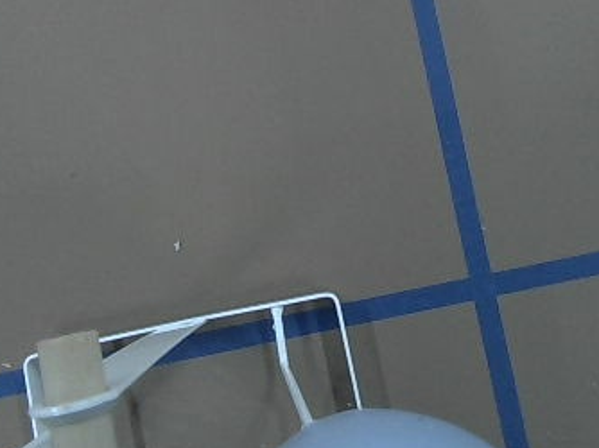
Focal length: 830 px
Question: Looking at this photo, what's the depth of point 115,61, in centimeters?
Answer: 37.2 centimeters

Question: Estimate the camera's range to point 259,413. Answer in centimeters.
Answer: 36.6 centimeters

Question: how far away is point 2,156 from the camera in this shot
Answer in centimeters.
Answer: 37.2 centimeters

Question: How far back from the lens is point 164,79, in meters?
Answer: 0.371 meters

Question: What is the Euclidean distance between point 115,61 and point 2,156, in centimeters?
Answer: 6.4 centimeters

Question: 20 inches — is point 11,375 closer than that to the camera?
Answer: yes

